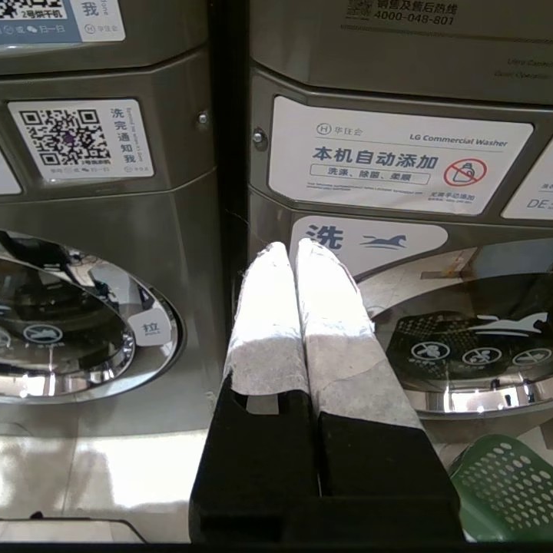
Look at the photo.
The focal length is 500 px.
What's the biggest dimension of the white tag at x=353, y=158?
18.8 cm
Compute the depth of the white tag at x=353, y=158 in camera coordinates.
39.8 cm
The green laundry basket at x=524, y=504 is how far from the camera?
97.9 cm
